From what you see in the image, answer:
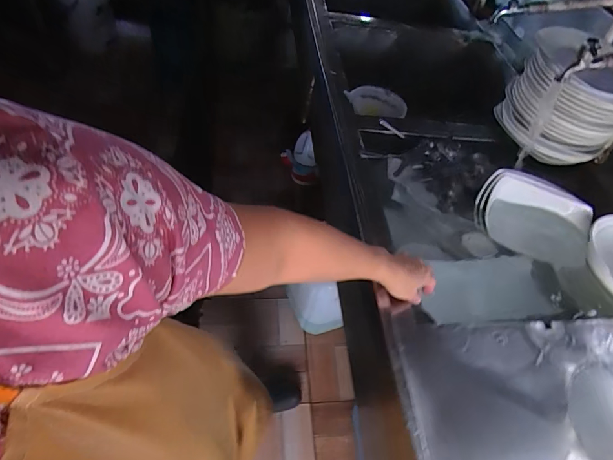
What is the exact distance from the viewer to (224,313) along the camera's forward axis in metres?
1.413

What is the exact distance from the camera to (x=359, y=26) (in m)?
1.169

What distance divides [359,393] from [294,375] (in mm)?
228

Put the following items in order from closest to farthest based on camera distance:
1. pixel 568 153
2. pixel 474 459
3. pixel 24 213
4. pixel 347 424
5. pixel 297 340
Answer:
pixel 24 213 < pixel 474 459 < pixel 568 153 < pixel 347 424 < pixel 297 340

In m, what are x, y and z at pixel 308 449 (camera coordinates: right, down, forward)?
(0.006, 0.689, 1.163)

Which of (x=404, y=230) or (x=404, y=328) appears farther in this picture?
(x=404, y=230)

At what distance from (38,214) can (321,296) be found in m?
1.051

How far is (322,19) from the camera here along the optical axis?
1170 mm

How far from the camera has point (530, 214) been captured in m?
0.765

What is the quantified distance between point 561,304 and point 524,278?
7.2 centimetres

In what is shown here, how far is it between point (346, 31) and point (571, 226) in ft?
2.816

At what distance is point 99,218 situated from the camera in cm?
16.0

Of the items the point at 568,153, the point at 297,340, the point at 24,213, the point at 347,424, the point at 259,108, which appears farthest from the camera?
the point at 259,108

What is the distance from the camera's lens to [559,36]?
771 mm

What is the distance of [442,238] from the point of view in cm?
79.9

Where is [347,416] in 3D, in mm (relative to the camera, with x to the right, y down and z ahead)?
(135, 618, 1228)

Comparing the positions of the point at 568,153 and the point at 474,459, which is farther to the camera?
the point at 568,153

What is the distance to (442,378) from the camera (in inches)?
21.33

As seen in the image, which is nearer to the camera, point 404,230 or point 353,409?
point 404,230

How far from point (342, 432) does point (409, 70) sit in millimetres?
1224

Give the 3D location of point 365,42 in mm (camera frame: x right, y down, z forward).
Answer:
(185, -591, 1168)

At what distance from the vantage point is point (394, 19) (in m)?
1.149

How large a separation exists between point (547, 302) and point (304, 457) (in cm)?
86.4
